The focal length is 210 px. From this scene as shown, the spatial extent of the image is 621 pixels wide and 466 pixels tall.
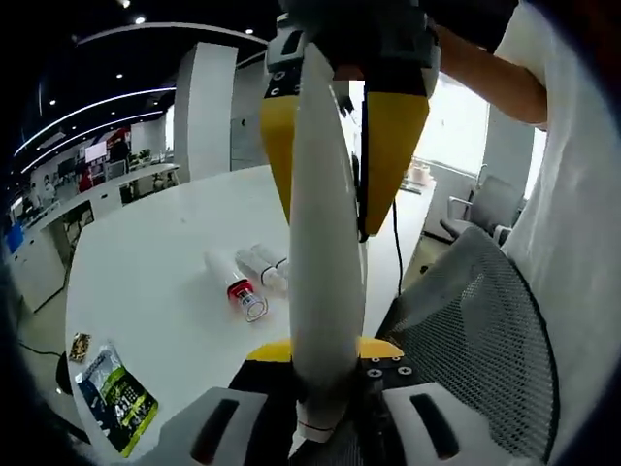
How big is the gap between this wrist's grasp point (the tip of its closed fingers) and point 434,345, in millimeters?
149

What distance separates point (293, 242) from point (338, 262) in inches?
0.59

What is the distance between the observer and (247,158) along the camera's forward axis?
10.255 ft

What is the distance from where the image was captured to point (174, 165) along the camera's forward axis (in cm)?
186.2

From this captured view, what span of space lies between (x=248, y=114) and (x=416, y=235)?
11.317 feet

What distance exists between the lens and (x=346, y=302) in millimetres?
65

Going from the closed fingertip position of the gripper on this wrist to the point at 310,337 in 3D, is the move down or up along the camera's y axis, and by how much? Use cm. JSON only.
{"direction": "up", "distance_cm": 1.8}

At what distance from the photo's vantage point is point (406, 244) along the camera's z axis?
486mm

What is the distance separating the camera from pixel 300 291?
0.215 ft

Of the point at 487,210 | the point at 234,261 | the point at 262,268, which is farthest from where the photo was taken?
the point at 487,210

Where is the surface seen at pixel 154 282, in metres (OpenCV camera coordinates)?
(-0.313, 0.071, 0.289)

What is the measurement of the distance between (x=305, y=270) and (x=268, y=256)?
301 millimetres

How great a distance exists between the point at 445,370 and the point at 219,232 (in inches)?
20.48

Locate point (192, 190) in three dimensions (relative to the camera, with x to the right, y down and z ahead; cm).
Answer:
(-60.0, -25.5, 80.5)

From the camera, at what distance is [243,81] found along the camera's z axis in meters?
2.563

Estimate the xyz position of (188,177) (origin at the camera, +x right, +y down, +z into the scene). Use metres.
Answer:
(-1.711, -0.882, 2.162)

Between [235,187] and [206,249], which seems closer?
[206,249]

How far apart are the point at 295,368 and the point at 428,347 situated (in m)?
0.182

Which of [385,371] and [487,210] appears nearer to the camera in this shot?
[385,371]

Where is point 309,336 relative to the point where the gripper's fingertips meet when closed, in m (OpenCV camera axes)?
(-0.001, -0.018, -0.057)

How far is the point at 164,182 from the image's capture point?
3155mm

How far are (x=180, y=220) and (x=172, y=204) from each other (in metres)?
0.220

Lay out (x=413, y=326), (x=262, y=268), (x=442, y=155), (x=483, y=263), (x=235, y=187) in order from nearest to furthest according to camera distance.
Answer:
(x=483, y=263)
(x=413, y=326)
(x=262, y=268)
(x=235, y=187)
(x=442, y=155)

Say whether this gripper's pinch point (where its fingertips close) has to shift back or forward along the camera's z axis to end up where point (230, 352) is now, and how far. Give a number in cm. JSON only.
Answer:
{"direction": "forward", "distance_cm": 8.7}

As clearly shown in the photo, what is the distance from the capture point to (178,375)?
16.5 centimetres

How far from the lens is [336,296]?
64 millimetres

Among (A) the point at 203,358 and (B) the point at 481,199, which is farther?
(B) the point at 481,199
